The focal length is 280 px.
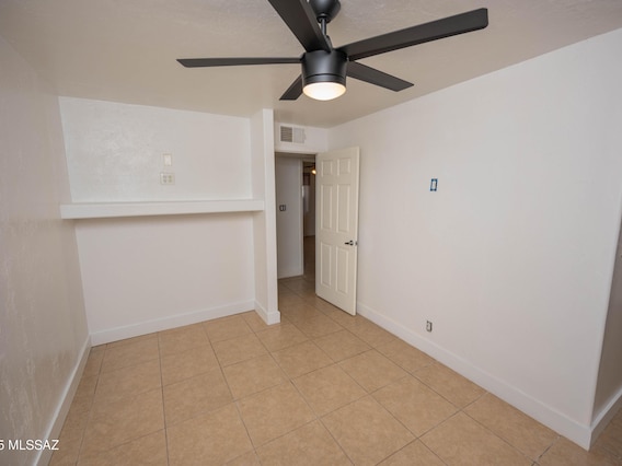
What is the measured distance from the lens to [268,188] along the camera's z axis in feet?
10.1

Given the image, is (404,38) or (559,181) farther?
(559,181)

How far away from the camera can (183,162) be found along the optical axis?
3087 millimetres

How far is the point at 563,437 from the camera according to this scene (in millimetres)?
1775

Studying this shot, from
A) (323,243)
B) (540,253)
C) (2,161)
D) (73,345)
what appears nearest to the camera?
(2,161)

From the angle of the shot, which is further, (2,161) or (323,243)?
(323,243)

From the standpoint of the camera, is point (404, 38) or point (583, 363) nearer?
point (404, 38)

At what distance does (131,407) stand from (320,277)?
2539 mm

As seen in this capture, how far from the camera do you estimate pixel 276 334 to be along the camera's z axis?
3.08m

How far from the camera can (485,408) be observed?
6.61 feet

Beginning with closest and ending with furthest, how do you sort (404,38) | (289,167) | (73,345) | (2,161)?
(404,38), (2,161), (73,345), (289,167)

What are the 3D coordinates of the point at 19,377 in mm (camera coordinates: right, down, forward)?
(-1465, 729, 1449)

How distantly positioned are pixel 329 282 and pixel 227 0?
3.21m

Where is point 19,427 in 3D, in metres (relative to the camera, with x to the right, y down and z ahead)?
(-1.43, 0.95, 1.41)

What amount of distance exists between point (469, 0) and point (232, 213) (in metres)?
2.85

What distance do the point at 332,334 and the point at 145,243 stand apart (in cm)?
220

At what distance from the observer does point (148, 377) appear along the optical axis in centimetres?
240

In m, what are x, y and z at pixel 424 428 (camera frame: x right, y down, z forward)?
(0.75, 1.29, 1.86)

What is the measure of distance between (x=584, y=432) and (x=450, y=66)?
96.6 inches

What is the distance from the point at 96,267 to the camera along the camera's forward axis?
110 inches

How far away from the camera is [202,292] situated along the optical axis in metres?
3.36

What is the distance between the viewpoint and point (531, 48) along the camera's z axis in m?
1.67

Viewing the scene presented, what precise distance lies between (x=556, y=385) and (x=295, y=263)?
386 centimetres
